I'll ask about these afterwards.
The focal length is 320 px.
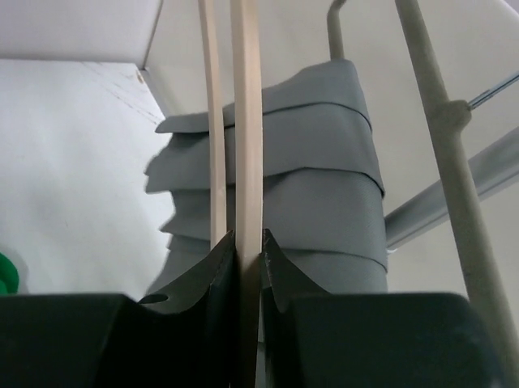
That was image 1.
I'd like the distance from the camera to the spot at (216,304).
Close to 8.3 centimetres.
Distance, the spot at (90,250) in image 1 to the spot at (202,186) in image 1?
Roughly 39.5 centimetres in a straight line.
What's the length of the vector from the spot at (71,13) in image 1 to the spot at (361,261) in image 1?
roughly 76.9 centimetres
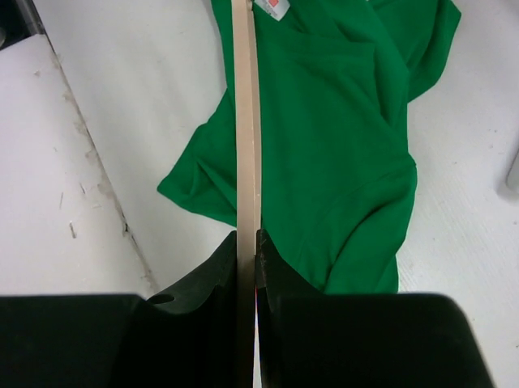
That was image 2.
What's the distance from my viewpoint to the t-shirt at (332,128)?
31.1 centimetres or so.
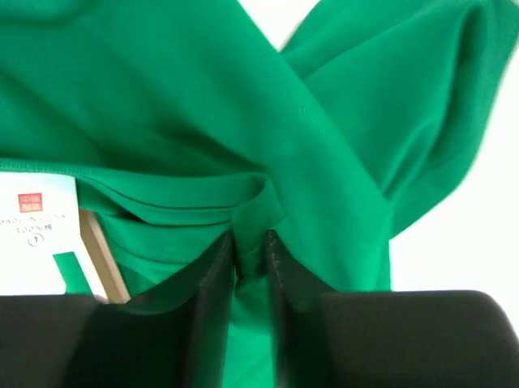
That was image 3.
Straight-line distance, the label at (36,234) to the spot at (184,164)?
I get 7.7 centimetres.
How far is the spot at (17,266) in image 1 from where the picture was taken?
About 46.9 centimetres.
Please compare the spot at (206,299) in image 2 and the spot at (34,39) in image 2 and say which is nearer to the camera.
Looks like the spot at (206,299) in image 2.
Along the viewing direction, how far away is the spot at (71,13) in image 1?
Around 64.8 centimetres.
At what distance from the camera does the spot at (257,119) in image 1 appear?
Its depth is about 11.3 centimetres.
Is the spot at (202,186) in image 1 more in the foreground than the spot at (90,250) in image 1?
Yes.
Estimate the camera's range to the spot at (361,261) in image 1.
Depth: 16.8 centimetres.
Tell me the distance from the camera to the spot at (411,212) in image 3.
The spot at (411,212) in image 3 sits about 18.1 centimetres away.
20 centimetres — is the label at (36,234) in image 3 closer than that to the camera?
Yes.
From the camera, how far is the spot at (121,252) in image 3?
15.7 centimetres or so.
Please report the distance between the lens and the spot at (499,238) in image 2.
Somewhere near 33.4 centimetres.
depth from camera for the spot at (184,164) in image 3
The camera is 15.2 centimetres from the spot at (184,164) in image 3.
